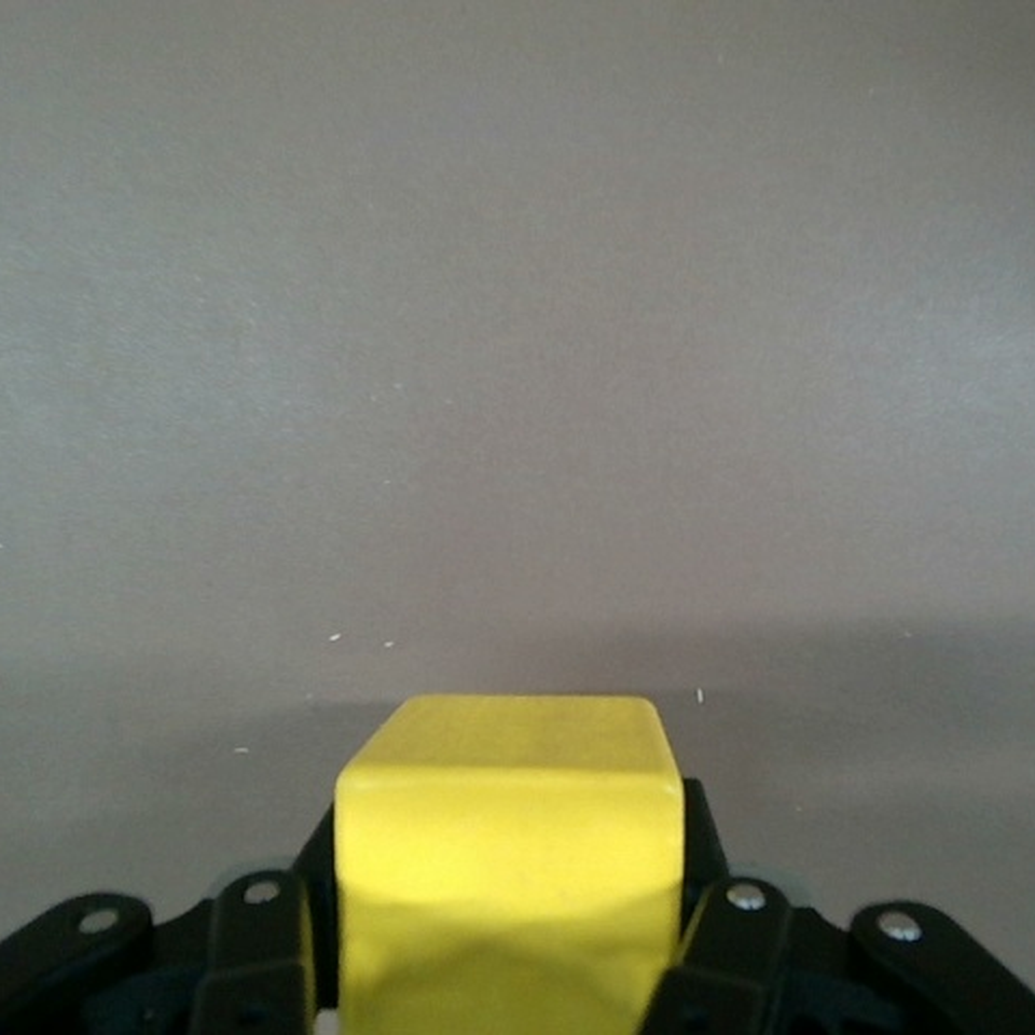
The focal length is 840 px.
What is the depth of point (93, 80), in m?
0.20
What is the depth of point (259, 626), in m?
0.20
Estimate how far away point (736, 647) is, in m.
0.21
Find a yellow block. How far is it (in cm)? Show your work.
Pixel: (509, 824)
Opposite edges: (337, 865), (682, 865)
Span in the image = 682 - 337 = 345 px
Actual span ≈ 4.9 cm
Distance = focal length × actual span / span in the image = 840 × 4.9 / 345 = 11.9 cm
